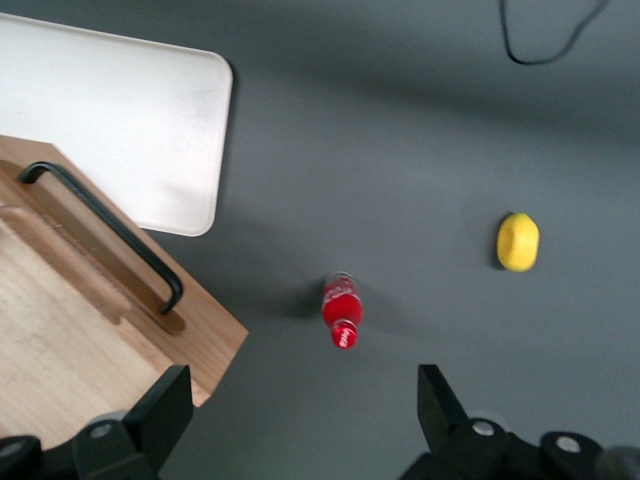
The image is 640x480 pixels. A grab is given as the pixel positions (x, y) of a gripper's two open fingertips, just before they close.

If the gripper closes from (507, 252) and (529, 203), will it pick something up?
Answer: No

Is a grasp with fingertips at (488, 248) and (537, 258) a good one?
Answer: Yes

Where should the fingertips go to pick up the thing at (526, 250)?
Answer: [[495, 264], [535, 219]]

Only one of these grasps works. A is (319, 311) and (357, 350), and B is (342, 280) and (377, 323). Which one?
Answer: A

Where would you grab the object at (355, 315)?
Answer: [[315, 323], [370, 318]]

